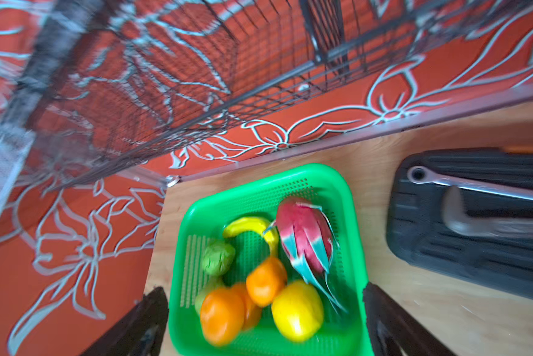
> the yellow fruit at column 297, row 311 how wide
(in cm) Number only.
7.5
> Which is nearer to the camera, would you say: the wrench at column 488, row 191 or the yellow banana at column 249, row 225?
wrench
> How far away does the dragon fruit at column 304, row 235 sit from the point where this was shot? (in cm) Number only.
30.8
